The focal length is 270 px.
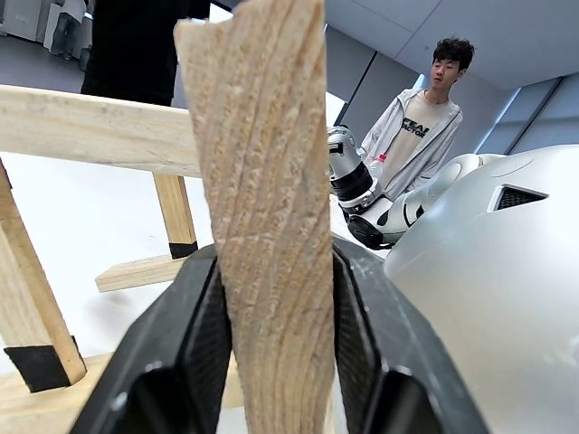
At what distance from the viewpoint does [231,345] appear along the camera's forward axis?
0.077 m

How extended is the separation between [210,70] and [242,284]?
5.1cm

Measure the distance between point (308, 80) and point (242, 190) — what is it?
2.9cm

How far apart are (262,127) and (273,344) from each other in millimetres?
56

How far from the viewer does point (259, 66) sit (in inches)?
2.49

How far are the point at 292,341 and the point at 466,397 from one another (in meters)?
0.041

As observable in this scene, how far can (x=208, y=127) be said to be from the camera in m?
0.066

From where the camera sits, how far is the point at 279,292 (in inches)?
2.77

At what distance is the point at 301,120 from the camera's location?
6.4 cm

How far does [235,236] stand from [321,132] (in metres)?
0.032

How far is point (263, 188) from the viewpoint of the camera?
0.217 feet

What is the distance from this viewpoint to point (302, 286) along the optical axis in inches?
2.76

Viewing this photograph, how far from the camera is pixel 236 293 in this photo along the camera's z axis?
7.0 centimetres

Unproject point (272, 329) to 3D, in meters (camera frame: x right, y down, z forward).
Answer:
(-0.004, 0.026, 0.073)

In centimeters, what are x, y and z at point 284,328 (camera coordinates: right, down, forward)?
(-0.1, 2.6, 7.3)

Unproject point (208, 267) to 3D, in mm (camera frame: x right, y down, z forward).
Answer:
(-21, 9, 71)

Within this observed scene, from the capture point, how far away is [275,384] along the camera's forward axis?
0.264 ft
